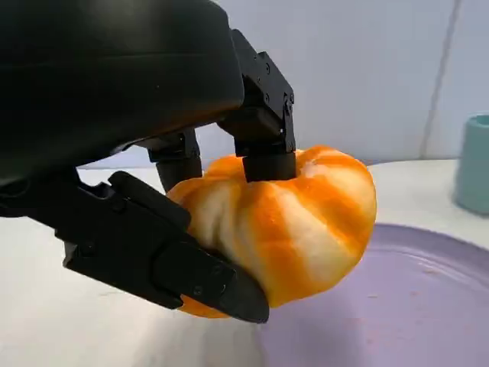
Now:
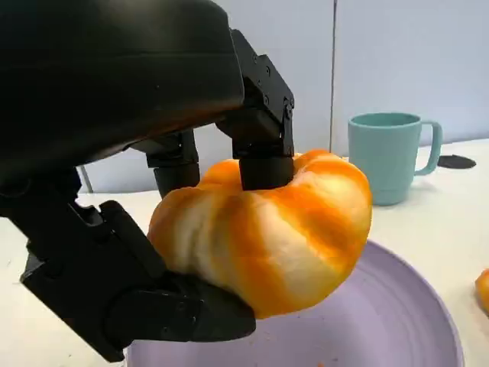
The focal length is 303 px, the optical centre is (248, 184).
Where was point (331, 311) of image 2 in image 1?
[456, 328]
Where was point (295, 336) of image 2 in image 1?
[418, 348]
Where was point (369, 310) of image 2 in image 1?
out of view
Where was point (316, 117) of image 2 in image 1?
[416, 116]
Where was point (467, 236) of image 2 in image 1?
out of view
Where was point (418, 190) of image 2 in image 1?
out of view
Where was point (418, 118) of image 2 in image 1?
out of view
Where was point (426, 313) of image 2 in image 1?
out of view
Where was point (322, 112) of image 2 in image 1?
[423, 111]
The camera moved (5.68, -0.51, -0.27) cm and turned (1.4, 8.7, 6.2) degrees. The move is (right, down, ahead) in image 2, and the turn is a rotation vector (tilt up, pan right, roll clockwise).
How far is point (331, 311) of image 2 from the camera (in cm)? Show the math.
In image 1: (456, 328)
Lens distortion: small
Corrected for the turn = (456, 328) rotated by (-1.4, -8.7, -6.2) degrees = (409, 305)
Shift in x = 409 - 331 = 78 px
Pixels from centre = 409 - 248 = 161 px
Depth = (focal length * move right - pixels from centre * move ahead) / shift = (303 * 5.68 - 161 * (-0.27)) / 78 = (1721.04 - (-43.47)) / 78 = 1764.51 / 78 = 22.6 cm
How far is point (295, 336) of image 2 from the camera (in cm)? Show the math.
In image 1: (418, 348)
Lens distortion: small
Corrected for the turn = (418, 348) rotated by (-1.4, -8.7, -6.2) degrees = (379, 329)
Shift in x = 379 - 295 = 84 px
Pixels from centre = 379 - 248 = 131 px
Depth = (focal length * move right - pixels from centre * move ahead) / shift = (303 * 5.68 - 131 * (-0.27)) / 84 = (1721.04 - (-35.37)) / 84 = 1756.41 / 84 = 20.9 cm
